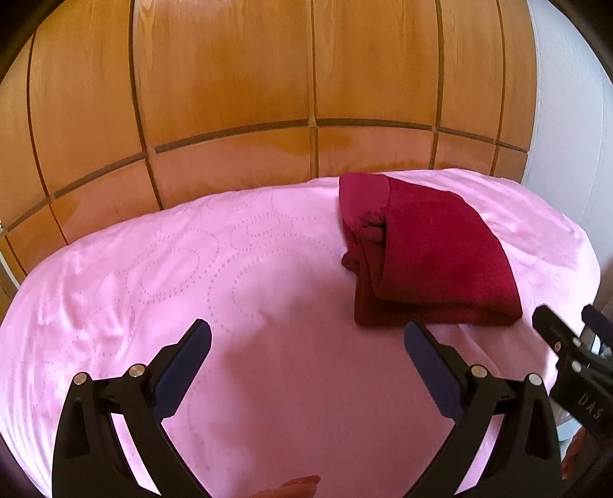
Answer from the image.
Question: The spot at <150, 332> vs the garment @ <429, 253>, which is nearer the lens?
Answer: spot at <150, 332>

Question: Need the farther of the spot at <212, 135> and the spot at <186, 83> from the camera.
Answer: spot at <212, 135>

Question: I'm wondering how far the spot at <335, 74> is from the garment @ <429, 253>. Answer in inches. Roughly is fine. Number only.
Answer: 15

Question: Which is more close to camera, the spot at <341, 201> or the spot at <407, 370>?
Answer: spot at <407, 370>

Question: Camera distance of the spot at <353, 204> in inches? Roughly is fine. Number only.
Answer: 14

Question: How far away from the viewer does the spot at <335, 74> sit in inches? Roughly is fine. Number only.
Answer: 14

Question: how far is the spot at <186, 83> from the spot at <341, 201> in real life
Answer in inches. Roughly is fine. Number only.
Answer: 14

